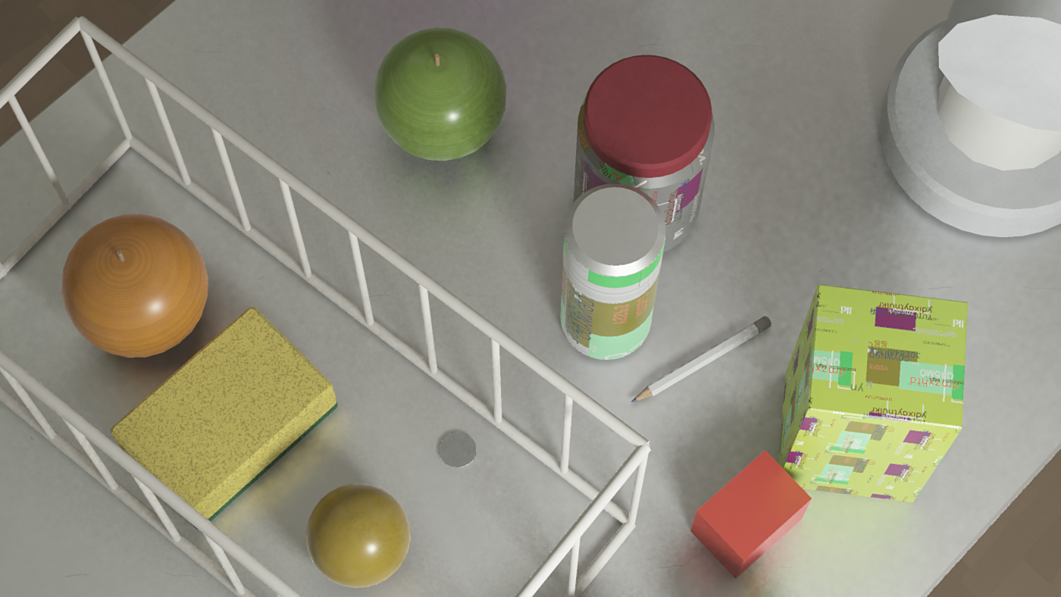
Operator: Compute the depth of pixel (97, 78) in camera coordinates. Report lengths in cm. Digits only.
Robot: 119.6
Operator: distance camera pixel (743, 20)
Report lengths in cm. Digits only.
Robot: 121.3
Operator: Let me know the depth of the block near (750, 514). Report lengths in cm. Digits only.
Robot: 105.0
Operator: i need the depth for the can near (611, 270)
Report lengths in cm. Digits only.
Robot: 100.6
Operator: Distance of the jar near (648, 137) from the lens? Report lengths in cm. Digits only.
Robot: 104.7
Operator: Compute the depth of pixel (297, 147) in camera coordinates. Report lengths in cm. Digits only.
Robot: 117.9
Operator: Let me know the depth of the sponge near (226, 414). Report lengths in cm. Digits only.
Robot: 107.9
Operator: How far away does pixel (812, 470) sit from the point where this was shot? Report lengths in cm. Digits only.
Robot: 106.6
